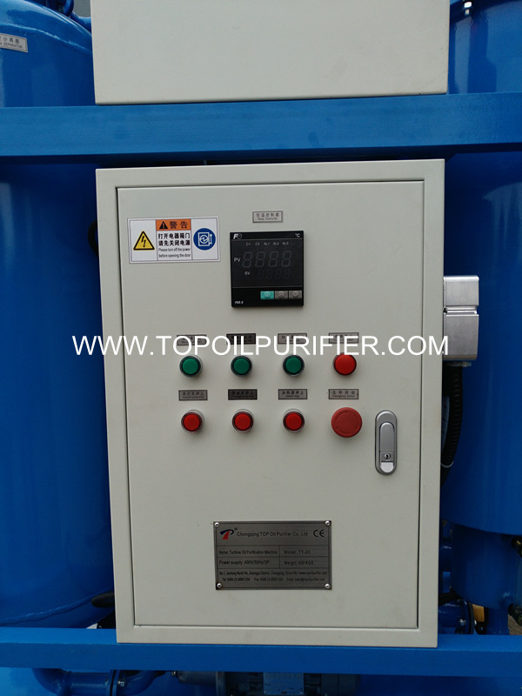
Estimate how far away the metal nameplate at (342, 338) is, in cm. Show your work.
Opposite edges: (328, 338), (359, 338)
Physical span ≈ 4.1 cm
Apparent span = 359 − 328 = 31 px
Focal length ≈ 520 px
Depth = focal length × physical span / apparent span = 520 × 4.1 / 31 = 68.8 cm
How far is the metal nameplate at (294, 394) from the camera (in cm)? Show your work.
Opposite edges: (277, 394), (307, 394)
Physical span ≈ 4.0 cm
Apparent span = 307 − 277 = 30 px
Depth = focal length × physical span / apparent span = 520 × 4.0 / 30 = 69.3 cm
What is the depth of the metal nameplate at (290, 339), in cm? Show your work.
Opposite edges: (277, 339), (306, 338)
Physical span ≈ 4.0 cm
Apparent span = √((306 − 277)² + (339 − 338)²) = 29 px
Depth = focal length × physical span / apparent span = 520 × 4.0 / 29 = 71.7 cm
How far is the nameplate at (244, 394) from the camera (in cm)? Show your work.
Opposite edges: (227, 394), (257, 394)
Physical span ≈ 4.0 cm
Apparent span = 257 − 227 = 30 px
Depth = focal length × physical span / apparent span = 520 × 4.0 / 30 = 69.3 cm
